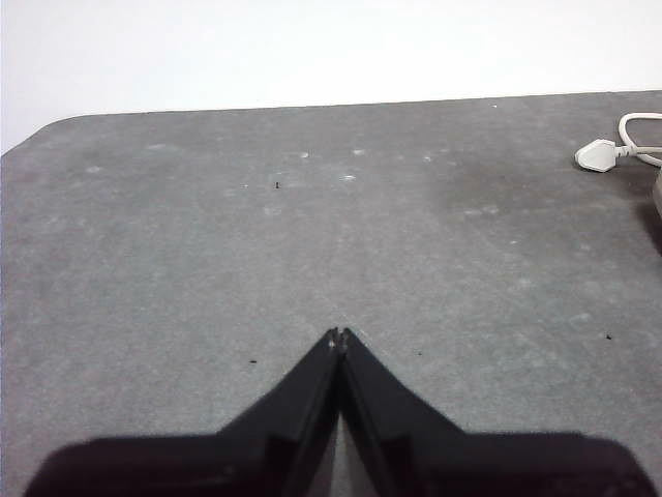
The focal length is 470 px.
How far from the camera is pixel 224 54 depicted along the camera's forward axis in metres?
0.67

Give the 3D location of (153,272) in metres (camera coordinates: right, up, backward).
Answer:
(-0.140, -0.018, -0.356)

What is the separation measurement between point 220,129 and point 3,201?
26.4 centimetres

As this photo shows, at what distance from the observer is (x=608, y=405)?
247 mm

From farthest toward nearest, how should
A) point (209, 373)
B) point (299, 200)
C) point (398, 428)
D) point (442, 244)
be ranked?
point (299, 200) > point (442, 244) > point (209, 373) > point (398, 428)

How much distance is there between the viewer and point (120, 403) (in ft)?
0.83

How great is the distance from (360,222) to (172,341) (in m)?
0.19

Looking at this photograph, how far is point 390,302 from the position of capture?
320 mm

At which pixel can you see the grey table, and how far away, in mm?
[311,237], 394 mm

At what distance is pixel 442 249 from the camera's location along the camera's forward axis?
14.78 inches

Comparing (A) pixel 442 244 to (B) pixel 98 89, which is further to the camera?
(B) pixel 98 89

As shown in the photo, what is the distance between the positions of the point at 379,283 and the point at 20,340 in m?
0.24

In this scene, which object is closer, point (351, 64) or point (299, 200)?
point (299, 200)

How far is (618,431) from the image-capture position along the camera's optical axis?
0.768 feet

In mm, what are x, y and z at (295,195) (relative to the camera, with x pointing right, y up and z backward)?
(-43, 53, -461)

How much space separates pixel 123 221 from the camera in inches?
16.74

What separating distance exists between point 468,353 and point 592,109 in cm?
54.0

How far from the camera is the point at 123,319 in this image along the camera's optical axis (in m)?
0.31
